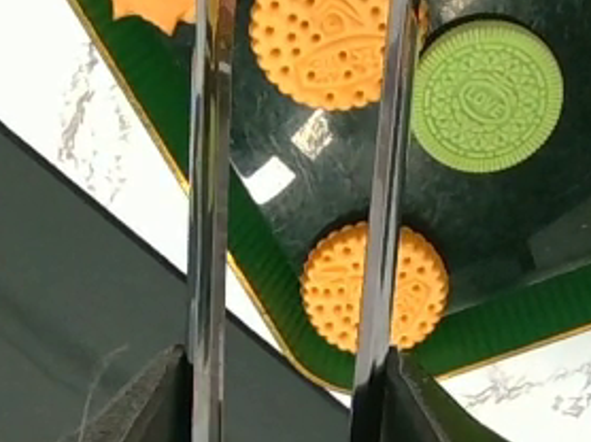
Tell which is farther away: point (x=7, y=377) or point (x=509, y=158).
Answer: point (x=7, y=377)
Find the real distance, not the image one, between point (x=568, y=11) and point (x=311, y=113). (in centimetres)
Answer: 7.9
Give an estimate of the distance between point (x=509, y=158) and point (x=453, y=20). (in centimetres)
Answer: 4.3
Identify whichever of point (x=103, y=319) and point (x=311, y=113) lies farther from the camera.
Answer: point (x=103, y=319)
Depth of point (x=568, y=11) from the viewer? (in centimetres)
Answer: 23.5
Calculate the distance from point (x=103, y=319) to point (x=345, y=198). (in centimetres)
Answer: 10.0
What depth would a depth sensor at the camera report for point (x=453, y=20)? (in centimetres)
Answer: 23.8
